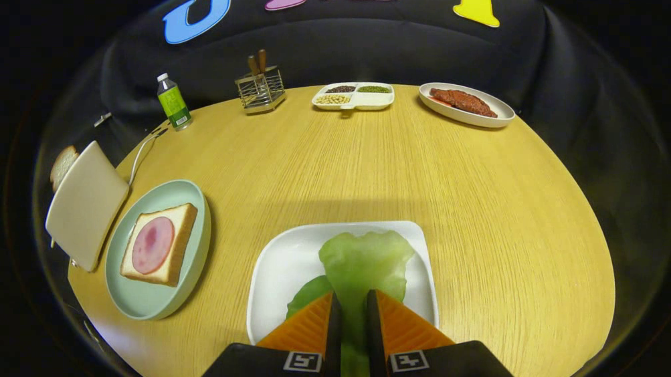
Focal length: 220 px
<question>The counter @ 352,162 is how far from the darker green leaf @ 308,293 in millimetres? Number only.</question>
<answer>188</answer>
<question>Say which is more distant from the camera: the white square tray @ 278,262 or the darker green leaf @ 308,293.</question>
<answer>white square tray</answer>
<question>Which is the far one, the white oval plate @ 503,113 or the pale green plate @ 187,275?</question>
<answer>white oval plate</answer>
